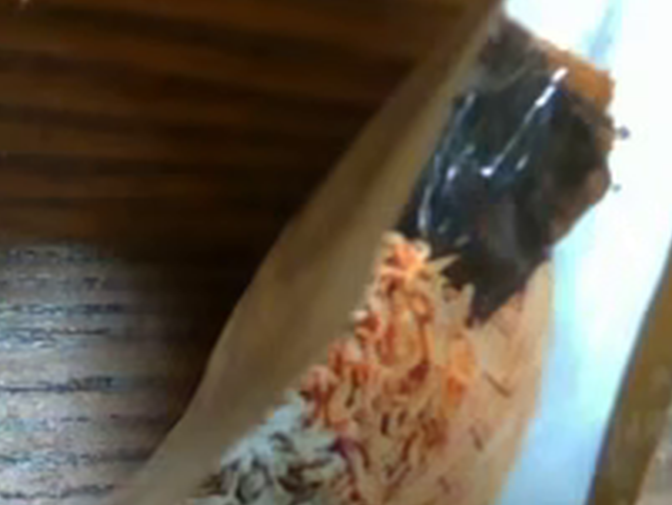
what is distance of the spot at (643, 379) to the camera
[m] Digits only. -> 0.073
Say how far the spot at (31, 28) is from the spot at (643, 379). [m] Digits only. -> 0.047
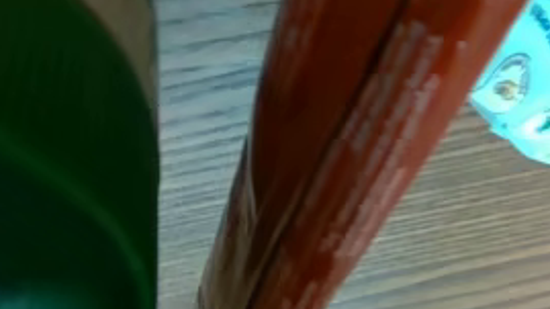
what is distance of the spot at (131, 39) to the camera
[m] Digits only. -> 0.070
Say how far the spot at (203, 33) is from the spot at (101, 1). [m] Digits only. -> 0.076
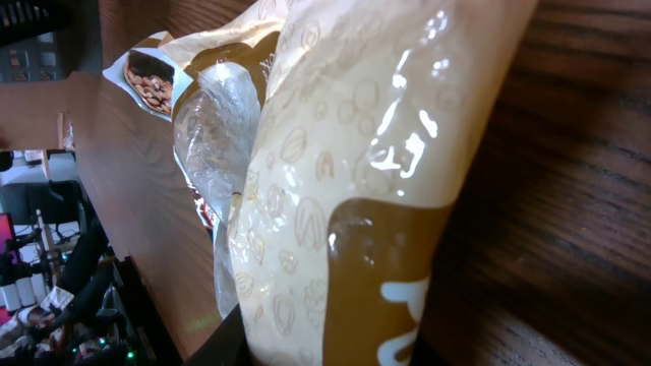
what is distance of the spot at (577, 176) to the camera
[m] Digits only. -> 0.075
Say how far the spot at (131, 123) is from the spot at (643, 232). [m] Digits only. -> 0.373
